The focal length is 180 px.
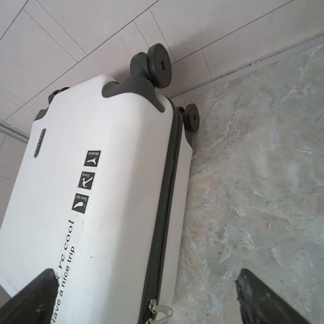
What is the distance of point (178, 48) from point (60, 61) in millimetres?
294

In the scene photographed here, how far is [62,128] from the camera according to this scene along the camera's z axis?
1.017 feet

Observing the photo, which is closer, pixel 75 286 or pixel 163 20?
pixel 75 286

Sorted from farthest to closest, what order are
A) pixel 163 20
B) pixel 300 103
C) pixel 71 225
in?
pixel 163 20 → pixel 300 103 → pixel 71 225

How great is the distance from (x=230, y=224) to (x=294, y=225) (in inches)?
3.57

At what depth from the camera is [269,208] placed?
0.32m

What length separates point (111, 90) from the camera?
0.27m

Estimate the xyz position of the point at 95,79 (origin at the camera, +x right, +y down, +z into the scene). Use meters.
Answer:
(-0.113, -0.126, 0.303)

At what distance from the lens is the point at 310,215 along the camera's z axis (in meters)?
0.29

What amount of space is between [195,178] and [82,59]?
388 millimetres

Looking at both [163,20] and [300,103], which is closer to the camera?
[300,103]

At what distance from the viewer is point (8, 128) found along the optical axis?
0.69m

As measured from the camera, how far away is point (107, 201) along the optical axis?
0.21 meters

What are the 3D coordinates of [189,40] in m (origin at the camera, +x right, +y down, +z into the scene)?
(0.056, -0.242, 0.421)

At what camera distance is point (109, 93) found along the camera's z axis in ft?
0.89

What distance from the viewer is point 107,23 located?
0.39 metres

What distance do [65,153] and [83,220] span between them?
122 millimetres
